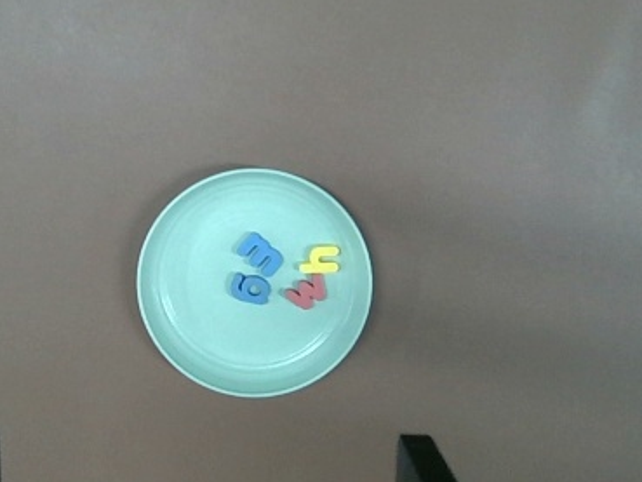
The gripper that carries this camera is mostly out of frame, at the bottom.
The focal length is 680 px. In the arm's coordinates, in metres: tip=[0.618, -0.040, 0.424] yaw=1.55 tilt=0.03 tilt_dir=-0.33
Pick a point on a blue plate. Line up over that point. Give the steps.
Blue plate: at (254, 326)
Where the gripper would land: (234, 228)
Gap right in the picture ≈ 0.016 m
Gap up in the picture ≈ -0.089 m
Picture right, in the arm's axes = (cos(yaw), sin(yaw)) = (cos(1.55), sin(1.55)) = (0.021, 1.000)
Picture up, in the arm's axes = (-sin(yaw), cos(yaw)) = (-1.000, 0.021)
Move = gap right × picture right + gap up × picture up = 0.016 × (0.021, 1.000) + (-0.089) × (-1.000, 0.021) = (0.089, 0.014) m
Target = tip + move = (0.618, -0.040) + (0.089, 0.014) = (0.707, -0.026) m
Length of the move = √(0.089² + 0.014²) = 0.090 m
Lined up to begin with (within 0.02 m)? 0.090 ≥ 0.02, so no
